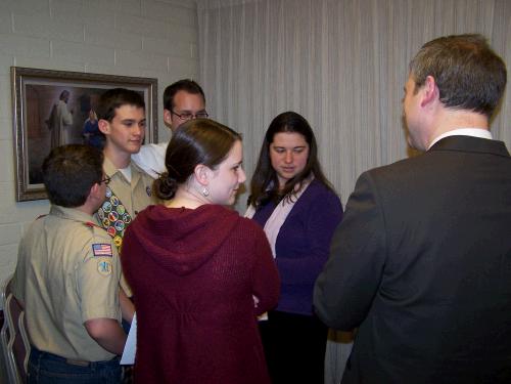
1. In this photo, does the older boy in scout uniform at 119,160 lie less than 600 centimetres from the point the shot was taken from? (yes/no)
Yes
2. In this photo, does the tan scout shirt at 67,282 lie less than 400 centimetres from the point the shot was taken from? (yes/no)
Yes
3. In this photo, does point 349,55 lie less than 100 centimetres from the point the shot was taken from? (yes/no)
No
4. In this photo, does the picture frame at 62,117 lie less than 180 centimetres from the point the shot was taken from? (yes/no)
No
5. In this photo, does the white paper at 130,344 lie less than 90 centimetres from the point the shot was taken from? (yes/no)
No
